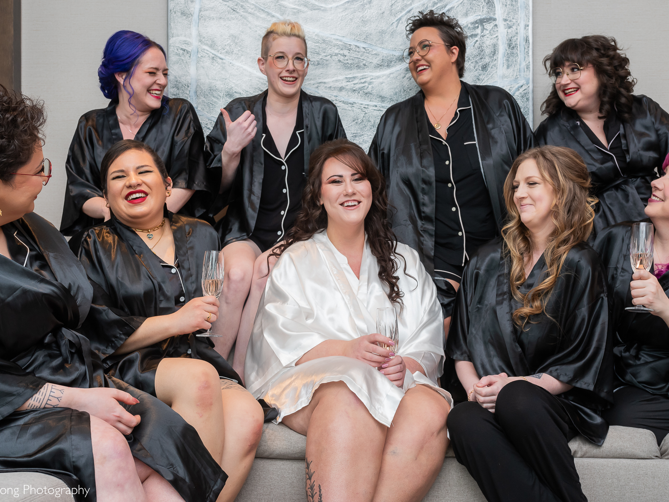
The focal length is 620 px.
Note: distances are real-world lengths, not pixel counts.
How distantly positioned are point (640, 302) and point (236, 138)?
1.94 m

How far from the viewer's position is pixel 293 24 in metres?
3.27

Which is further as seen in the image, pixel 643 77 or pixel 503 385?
pixel 643 77

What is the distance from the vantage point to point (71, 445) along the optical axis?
1.64 metres

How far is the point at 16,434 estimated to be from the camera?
1662 mm

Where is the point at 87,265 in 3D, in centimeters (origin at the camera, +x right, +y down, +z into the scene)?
(-93, 6, 234)

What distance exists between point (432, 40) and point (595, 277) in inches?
63.5

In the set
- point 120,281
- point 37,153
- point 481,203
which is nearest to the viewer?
point 37,153

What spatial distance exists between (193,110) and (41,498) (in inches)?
90.2

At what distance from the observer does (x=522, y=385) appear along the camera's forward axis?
2.04 m

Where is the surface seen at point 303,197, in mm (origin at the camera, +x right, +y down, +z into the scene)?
(-138, -242, 2790)

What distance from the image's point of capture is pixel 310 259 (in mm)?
2579

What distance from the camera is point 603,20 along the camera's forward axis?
361 centimetres

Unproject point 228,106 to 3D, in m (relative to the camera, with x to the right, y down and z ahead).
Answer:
(-0.57, -0.78, 3.35)

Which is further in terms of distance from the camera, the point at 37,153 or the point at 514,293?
the point at 514,293

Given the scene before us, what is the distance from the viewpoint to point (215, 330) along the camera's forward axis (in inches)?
112

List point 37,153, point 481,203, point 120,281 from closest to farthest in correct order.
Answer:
1. point 37,153
2. point 120,281
3. point 481,203

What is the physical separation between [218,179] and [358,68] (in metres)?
1.11

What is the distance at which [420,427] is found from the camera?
2.04 meters

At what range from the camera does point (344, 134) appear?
342 centimetres

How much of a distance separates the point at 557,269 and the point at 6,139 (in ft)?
6.31

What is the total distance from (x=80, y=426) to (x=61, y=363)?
296 mm

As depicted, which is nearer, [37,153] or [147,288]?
[37,153]
